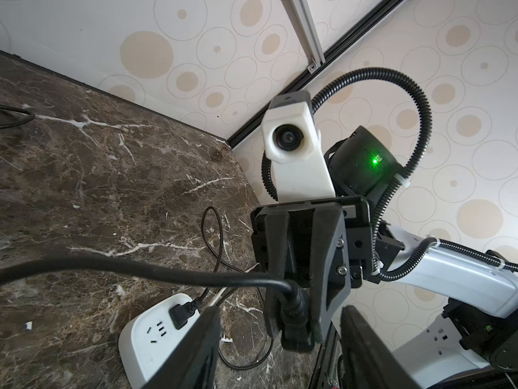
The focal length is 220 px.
After the wrist spins the camera 180 degrees about its viewing axis, where does the white power strip appear, right or left?
Answer: right
The white power strip sits toward which compass direction, west or east, if this photo was taken with the camera level and looking south?
Answer: east
Is a right pan the correct fix for the black plug being off-centre?
Answer: no
